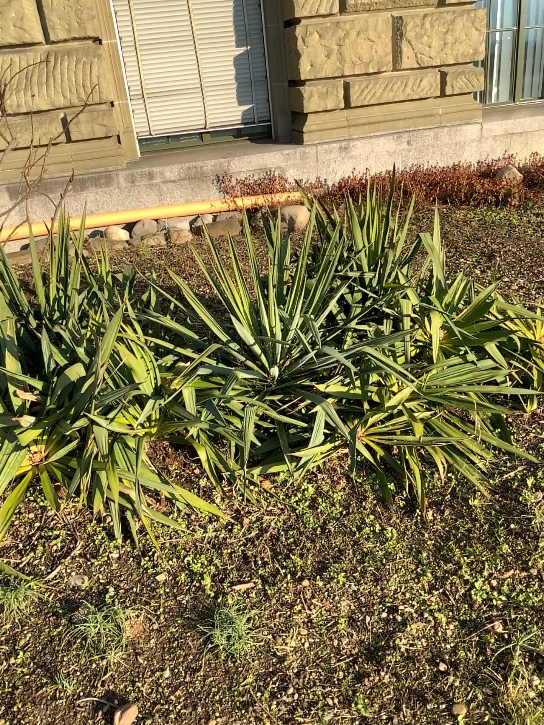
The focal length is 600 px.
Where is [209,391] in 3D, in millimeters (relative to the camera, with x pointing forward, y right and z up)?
(2170, -220, -131)

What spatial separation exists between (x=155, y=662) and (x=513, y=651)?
0.92 meters

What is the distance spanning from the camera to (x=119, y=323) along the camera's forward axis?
6.79ft

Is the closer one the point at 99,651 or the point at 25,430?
the point at 99,651

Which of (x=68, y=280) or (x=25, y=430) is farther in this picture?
(x=68, y=280)

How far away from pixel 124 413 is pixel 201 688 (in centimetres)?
88

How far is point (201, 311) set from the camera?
6.79 ft

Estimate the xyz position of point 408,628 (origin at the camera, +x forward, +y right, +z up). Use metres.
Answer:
(1.63, 0.37, -0.74)

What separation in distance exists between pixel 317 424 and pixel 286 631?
70 cm

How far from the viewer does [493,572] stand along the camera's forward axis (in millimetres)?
1788

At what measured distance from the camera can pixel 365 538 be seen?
6.34ft

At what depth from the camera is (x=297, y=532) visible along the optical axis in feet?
6.45

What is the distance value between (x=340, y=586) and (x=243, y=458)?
603 millimetres

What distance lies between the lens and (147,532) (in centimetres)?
194

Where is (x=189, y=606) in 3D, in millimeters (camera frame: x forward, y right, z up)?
(1705, -229, -713)

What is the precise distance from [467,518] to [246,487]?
75cm

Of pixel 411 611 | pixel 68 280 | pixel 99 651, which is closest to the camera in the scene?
pixel 99 651

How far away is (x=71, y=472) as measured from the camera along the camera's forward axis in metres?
2.05

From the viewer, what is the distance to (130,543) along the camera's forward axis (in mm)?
1906

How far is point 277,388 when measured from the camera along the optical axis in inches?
92.5

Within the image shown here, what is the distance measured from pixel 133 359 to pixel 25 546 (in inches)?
26.6

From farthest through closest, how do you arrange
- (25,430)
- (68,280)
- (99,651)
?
(68,280) > (25,430) > (99,651)

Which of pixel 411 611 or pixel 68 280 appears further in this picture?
pixel 68 280
